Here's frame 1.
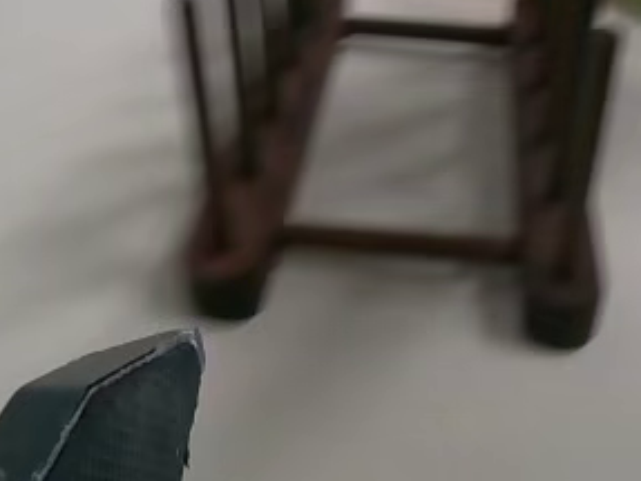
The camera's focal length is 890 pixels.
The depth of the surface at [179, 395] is 0.10 metres.
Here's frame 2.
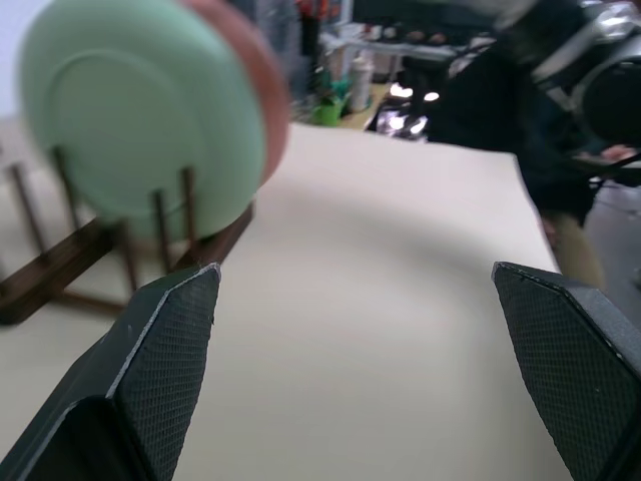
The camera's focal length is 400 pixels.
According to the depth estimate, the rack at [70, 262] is 0.32 metres from the camera.
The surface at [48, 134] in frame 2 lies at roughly 0.30 metres from the camera.
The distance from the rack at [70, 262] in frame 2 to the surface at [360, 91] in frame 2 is 1.04 metres.
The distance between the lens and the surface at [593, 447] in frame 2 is 0.06 metres.
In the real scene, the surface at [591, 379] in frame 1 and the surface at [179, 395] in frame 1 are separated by 0.18 metres, point to point.
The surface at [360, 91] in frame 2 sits 1.18 metres from the camera.
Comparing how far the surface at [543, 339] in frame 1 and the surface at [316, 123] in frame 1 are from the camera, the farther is the surface at [316, 123] in frame 1.
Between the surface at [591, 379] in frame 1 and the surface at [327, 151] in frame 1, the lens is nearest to the surface at [591, 379] in frame 1.
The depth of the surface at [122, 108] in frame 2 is 0.27 metres.
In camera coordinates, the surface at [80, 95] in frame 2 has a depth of 0.27 metres.
